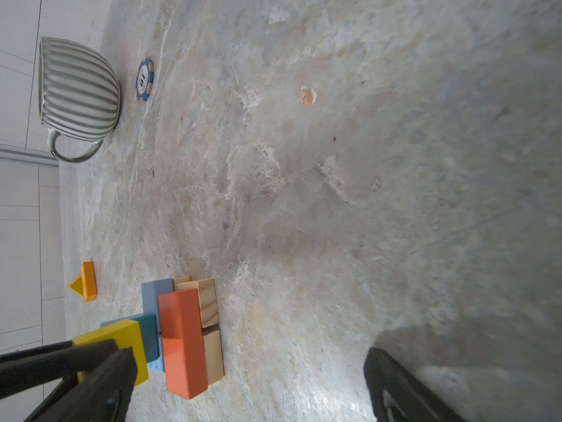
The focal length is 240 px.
**Question:** farther from camera: the orange-red block @ 182,339 than the spot at 93,144?
A: Yes
B: No
**Answer:** B: No

**Question:** Distance between the orange-red block @ 182,339 and the poker chip @ 144,80 please
A: 416 millimetres
B: 709 millimetres
C: 245 millimetres
**Answer:** C: 245 millimetres

**Question:** Tell me how far it is between the grey ribbed cup @ 77,90 and the yellow cube @ 121,337.
A: 262 millimetres
B: 122 millimetres
**Answer:** A: 262 millimetres

**Question:** between the yellow cube @ 121,337 and the grey ribbed cup @ 77,90 which is further from camera
A: the yellow cube
B: the grey ribbed cup
**Answer:** B: the grey ribbed cup

**Question:** Is the gap between the camera and the poker chip @ 144,80 smaller than 200 millimetres?
A: Yes
B: No
**Answer:** B: No

**Question:** Less than 40 millimetres between the lens and the spot at 504,142?
A: No
B: Yes
**Answer:** A: No

**Question:** Determine whether the spot at 347,234 is positioned farther from the camera than the spot at 442,268.
A: No
B: Yes
**Answer:** B: Yes

